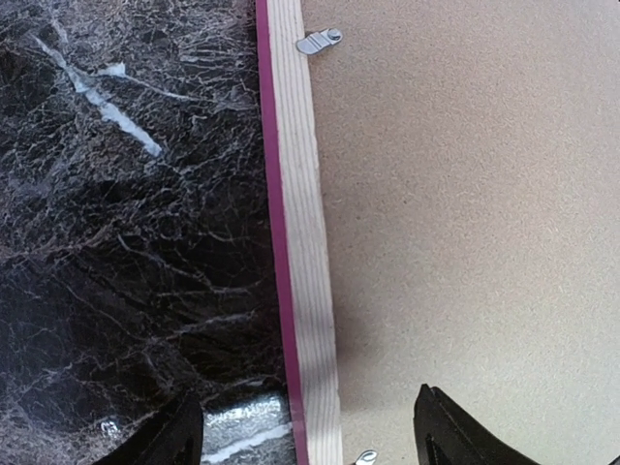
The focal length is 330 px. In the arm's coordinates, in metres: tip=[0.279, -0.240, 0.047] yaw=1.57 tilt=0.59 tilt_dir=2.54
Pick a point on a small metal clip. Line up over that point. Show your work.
Small metal clip: at (315, 43)
Going straight down, the gripper lands at: (278, 374)
Offset right in the image: about 0.016 m
Offset up in the image: about 0.140 m
Image right, in the arm's axes = (cos(yaw), sin(yaw)) = (cos(1.57), sin(1.57)) = (0.001, 1.000)
Image up, in the arm's axes = (-sin(yaw), cos(yaw)) = (-1.000, 0.001)
Move = offset right * image right + offset up * image up = 0.016 * (0.001, 1.000) + 0.140 * (-1.000, 0.001) = (-0.140, 0.016) m
Goal = tip + move = (0.279, -0.240) + (-0.140, 0.016) = (0.139, -0.224) m
Length of the move = sqrt((-0.140)^2 + 0.016^2) = 0.141 m
Lined up already (within 0.02 m)? 0.141 >= 0.02, so no
